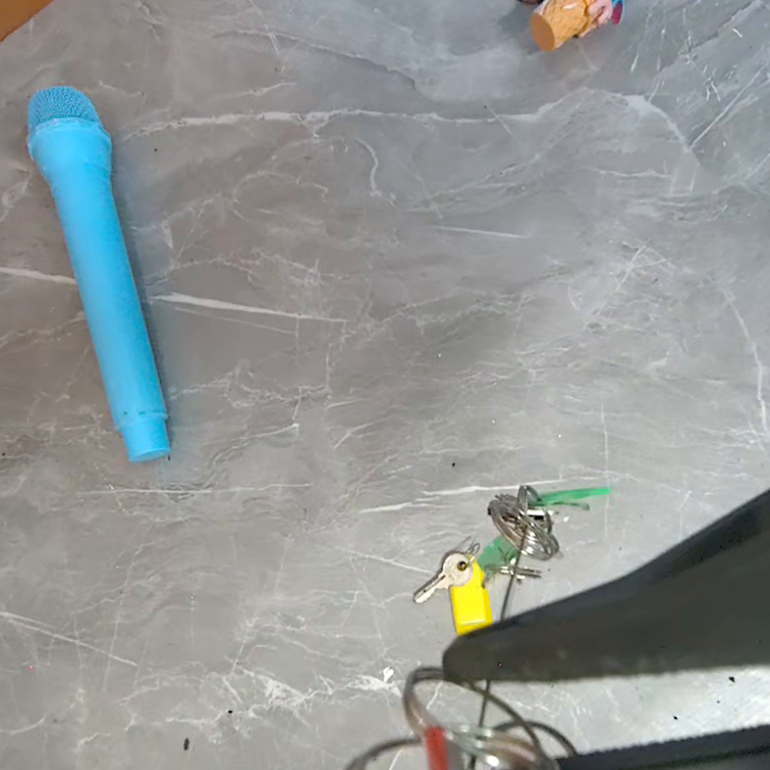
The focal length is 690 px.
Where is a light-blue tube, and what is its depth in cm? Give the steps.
Position in the image: (64, 127)
Edges: (51, 88), (166, 455)
Apparent span = √((166 − 51)² + (455 − 88)²) = 385 px
Physical span ≈ 23.1 cm
Depth = focal length × physical span / apparent span = 690 × 23.1 / 385 = 41.4 cm
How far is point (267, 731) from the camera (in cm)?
40.9
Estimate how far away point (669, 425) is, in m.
0.411
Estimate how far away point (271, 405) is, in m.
0.439
